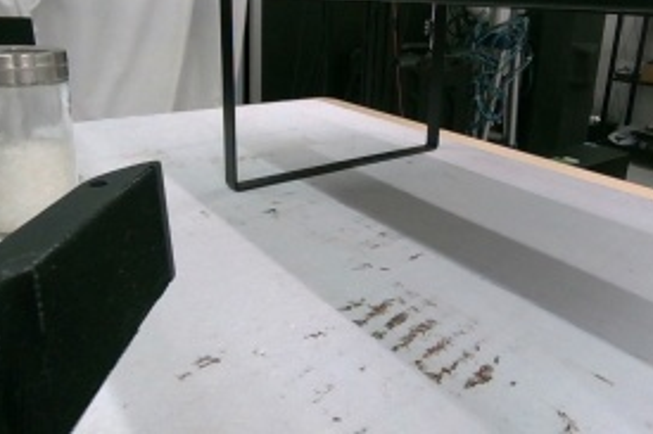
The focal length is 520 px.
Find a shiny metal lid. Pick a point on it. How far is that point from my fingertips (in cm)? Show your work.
Where the fingertips would meet: pixel (412, 179), depth ≈ 11.2 cm
Shiny metal lid: pixel (3, 65), depth ≈ 25.1 cm
Forward = object depth − fingertip depth = 25.1 − 11.2 = 13.9 cm
Right of the fingertips ≈ -19.0 cm
Down from the fingertips ≈ -4.8 cm
Straight-line distance = √(forward² + right² + down²) = √(13.9² + (-19.0)² + (-4.8)²) = 24.0 cm
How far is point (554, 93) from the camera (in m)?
2.165
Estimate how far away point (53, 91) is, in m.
0.269
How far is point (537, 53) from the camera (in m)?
2.179
